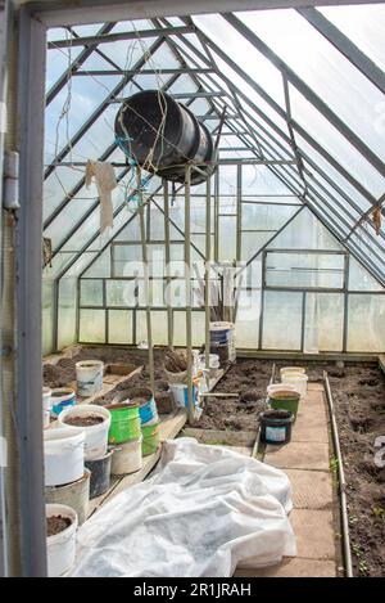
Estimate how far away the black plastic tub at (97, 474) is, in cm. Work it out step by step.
Edges: (110, 450), (90, 499)
Physical size ≈ 32.9 cm
Size in the image = √((110 - 90)² + (499 - 450)²) = 53 px
Focal length ≈ 490 px
Depth = focal length × physical size / size in the image = 490 × 32.9 / 53 = 304.2 cm
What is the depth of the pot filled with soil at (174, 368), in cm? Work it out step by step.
Edges: (175, 349), (175, 383)
Physical size ≈ 32.5 cm
Size in the image = 383 - 349 = 34 px
Depth = focal length × physical size / size in the image = 490 × 32.5 / 34 = 468.4 cm
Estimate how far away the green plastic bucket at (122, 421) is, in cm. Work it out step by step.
Edges: (121, 403), (121, 444)
Physical size ≈ 27.5 cm
Size in the image = 444 - 403 = 41 px
Depth = focal length × physical size / size in the image = 490 × 27.5 / 41 = 328.7 cm
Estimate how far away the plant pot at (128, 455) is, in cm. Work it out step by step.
Edges: (141, 436), (112, 474)
Physical size ≈ 33.3 cm
Size in the image = √((141 - 112)² + (474 - 436)²) = 48 px
Depth = focal length × physical size / size in the image = 490 × 33.3 / 48 = 339.9 cm
